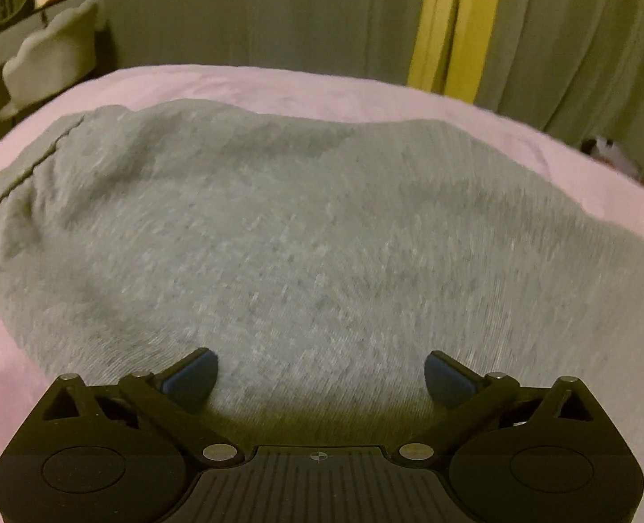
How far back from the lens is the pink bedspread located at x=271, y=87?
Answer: 35.1 cm.
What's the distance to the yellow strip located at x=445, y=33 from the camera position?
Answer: Looks like 75.4 cm.
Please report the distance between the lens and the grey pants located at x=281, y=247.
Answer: 17.1 cm from the camera.
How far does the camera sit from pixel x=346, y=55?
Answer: It's roughly 88.6 cm from the lens.
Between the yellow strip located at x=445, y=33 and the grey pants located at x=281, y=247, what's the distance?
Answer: About 95.5 cm.
